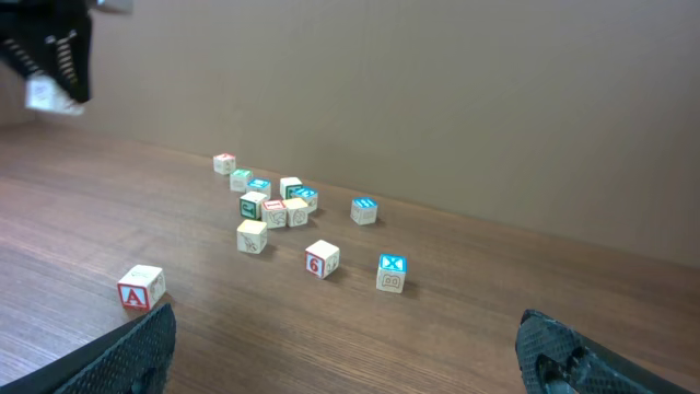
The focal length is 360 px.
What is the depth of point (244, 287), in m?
0.390
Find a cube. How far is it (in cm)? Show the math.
Pixel: (142, 284)
Edges: (141, 265), (141, 309)
Apparent span = 309 − 265 = 44 px
Real span ≈ 4.2 cm
Distance = focal length × real span ÷ apparent span = 360 × 4.2 ÷ 44 = 34.4 cm
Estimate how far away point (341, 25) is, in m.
0.571
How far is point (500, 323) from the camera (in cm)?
37.7
